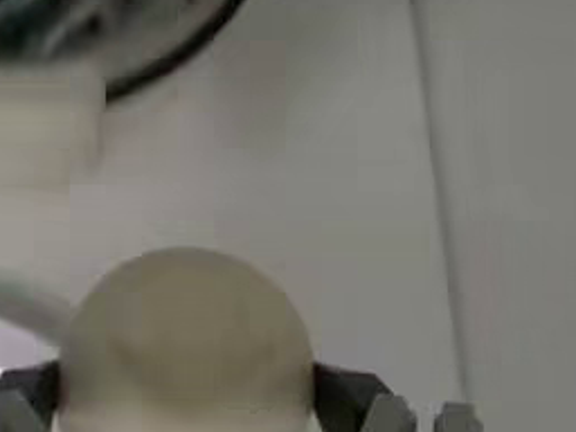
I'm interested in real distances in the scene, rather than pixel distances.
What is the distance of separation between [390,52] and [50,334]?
12.48 inches

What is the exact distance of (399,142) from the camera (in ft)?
1.802

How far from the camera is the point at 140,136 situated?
48.9cm

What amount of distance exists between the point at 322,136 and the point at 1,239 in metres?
0.233

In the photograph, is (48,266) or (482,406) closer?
(48,266)

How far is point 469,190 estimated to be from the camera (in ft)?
1.814

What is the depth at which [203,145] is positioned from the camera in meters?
0.502

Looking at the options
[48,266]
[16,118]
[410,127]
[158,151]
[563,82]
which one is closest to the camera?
[16,118]

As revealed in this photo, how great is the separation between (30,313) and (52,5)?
0.652ft

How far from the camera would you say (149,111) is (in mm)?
494

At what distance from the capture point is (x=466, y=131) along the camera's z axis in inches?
22.16

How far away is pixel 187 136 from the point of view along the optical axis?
0.499 metres

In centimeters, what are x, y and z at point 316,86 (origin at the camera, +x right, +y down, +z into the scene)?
(1.8, -9.2, 53.8)

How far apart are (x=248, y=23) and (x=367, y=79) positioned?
0.096 metres

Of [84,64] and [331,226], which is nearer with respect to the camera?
[84,64]

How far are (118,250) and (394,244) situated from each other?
0.192 metres

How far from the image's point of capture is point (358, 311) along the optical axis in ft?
1.684

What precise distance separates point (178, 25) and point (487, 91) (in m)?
0.322

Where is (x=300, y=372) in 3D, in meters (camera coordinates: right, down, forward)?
(0.003, 0.050, 0.239)

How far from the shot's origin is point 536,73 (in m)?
0.598

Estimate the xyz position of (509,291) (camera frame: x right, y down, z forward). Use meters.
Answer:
(0.149, 0.052, 0.546)

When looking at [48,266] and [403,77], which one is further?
[403,77]

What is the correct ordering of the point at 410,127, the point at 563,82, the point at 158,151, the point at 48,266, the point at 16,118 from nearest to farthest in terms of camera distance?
the point at 16,118 < the point at 48,266 < the point at 158,151 < the point at 410,127 < the point at 563,82
